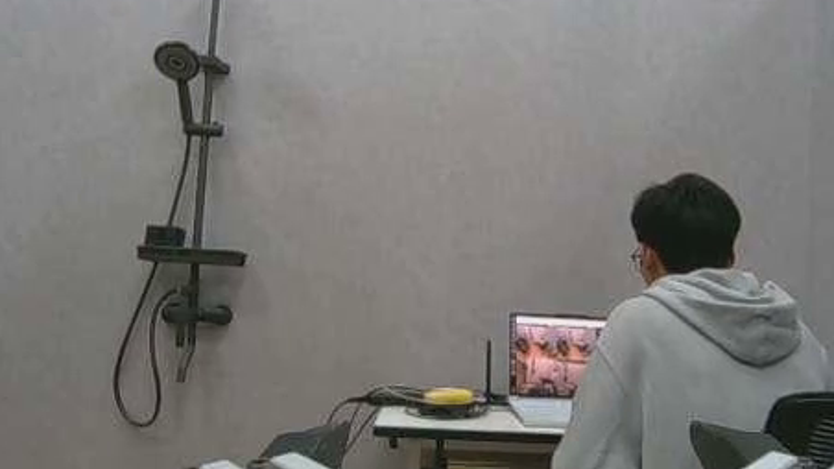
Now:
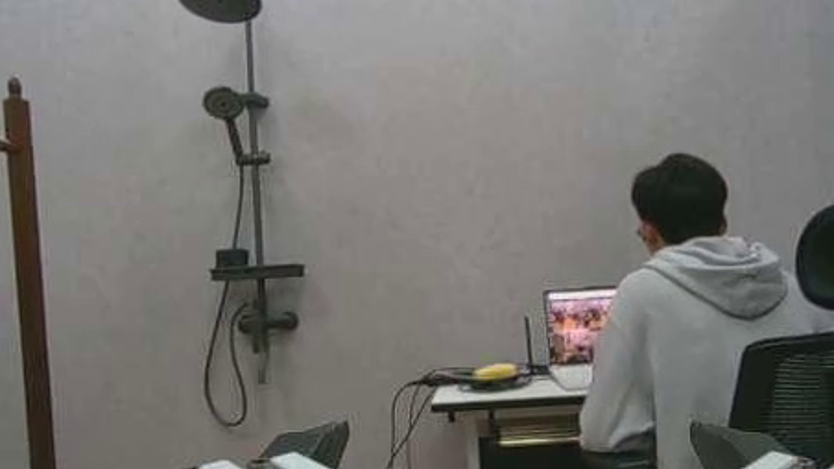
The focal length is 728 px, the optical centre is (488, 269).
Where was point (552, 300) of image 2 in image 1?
[519, 323]
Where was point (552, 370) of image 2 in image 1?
[511, 401]
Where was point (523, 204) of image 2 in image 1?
[496, 216]
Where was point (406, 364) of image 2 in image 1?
[349, 378]
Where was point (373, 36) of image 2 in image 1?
[355, 13]
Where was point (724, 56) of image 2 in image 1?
[725, 87]
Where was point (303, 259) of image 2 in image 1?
[246, 247]
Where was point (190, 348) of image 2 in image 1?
[103, 332]
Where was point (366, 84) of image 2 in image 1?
[340, 64]
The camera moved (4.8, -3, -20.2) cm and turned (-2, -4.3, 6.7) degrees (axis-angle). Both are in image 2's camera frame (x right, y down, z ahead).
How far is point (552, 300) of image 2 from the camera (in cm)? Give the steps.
Match in image 1: (519, 323)
Lens distortion: small
With the camera's turn undone = (519, 323) rotated by (2, 4.3, -6.7) degrees = (578, 291)
Parallax in x = 578 - 552 = 26 px
Pixels from centre = 578 - 488 = 90 px
Depth = (focal length * move right - pixels from centre * move ahead) / parallax = (728 * 4.8 - 90 * (-20.2)) / 26 = (3494.4 - (-1818)) / 26 = 5312.4 / 26 = 204.3 cm
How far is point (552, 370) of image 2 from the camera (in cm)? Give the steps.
Match in image 1: (511, 401)
Lens distortion: small
With the camera's turn undone = (511, 401) rotated by (2, 4.3, -6.7) degrees = (579, 369)
Parallax in x = 579 - 552 = 27 px
Pixels from centre = 579 - 488 = 91 px
Depth = (focal length * move right - pixels from centre * move ahead) / parallax = (728 * 4.8 - 91 * (-20.2)) / 27 = (3494.4 - (-1838.2)) / 27 = 5332.6 / 27 = 197.5 cm
